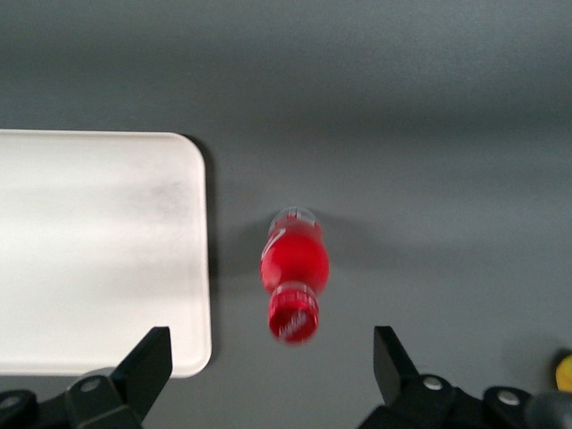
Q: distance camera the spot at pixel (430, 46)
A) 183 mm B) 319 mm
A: B) 319 mm
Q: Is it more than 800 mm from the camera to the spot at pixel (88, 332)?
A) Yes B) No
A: B) No
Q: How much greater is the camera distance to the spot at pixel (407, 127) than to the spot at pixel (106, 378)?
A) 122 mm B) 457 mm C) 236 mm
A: C) 236 mm
